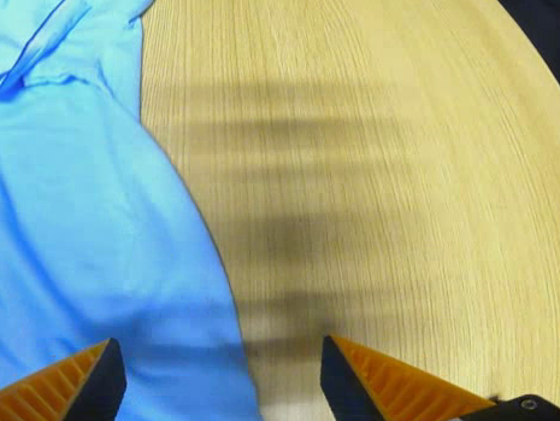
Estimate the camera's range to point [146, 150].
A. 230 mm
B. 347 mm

A.

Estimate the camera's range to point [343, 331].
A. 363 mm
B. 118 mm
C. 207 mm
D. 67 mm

C.

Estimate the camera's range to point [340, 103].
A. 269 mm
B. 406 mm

A.

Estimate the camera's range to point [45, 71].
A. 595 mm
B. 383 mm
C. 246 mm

C.

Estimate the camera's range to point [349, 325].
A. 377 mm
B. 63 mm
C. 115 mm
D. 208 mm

D.

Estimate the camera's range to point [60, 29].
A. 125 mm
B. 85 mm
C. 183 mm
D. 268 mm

D.

